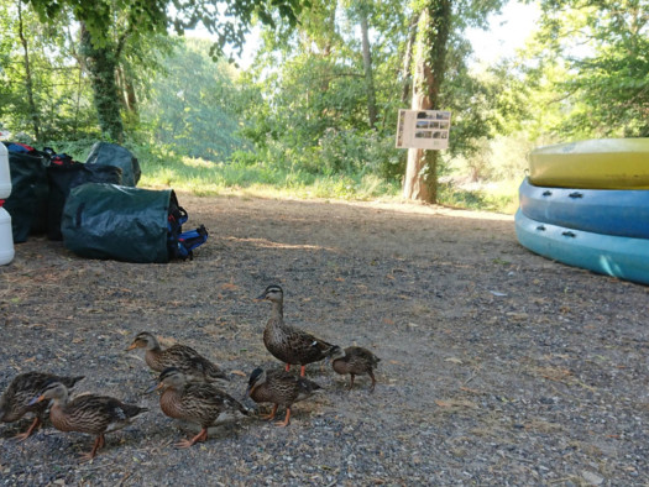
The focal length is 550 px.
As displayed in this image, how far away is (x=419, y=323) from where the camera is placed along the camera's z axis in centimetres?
497

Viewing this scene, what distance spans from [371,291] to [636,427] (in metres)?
2.98

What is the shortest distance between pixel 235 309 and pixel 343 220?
20.3 ft

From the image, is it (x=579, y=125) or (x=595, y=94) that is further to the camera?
(x=579, y=125)

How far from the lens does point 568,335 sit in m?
4.83

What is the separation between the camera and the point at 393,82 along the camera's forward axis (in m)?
22.8

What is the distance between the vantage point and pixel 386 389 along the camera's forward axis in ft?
11.4

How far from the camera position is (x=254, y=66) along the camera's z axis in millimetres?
24518

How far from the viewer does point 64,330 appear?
4.04 m

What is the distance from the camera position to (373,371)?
12.3 ft

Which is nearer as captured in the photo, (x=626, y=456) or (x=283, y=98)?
(x=626, y=456)

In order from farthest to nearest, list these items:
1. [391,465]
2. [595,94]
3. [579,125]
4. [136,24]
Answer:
1. [579,125]
2. [595,94]
3. [136,24]
4. [391,465]

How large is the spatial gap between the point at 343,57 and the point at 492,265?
18.7 m

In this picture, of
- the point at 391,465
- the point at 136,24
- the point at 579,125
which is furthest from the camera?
the point at 579,125

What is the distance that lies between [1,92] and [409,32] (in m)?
13.5

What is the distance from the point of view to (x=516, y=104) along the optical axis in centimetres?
2121

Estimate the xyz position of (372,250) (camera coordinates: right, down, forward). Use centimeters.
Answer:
(69, 10, 795)

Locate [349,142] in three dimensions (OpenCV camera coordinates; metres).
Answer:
(0.93, -3.84, 20.98)

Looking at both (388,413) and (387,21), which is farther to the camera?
(387,21)

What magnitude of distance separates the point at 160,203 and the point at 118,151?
139 inches

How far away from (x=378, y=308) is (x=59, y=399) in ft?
10.6

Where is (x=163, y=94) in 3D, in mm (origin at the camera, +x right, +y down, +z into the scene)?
(-15704, -14534, 53133)

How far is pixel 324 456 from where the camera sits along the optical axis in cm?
262
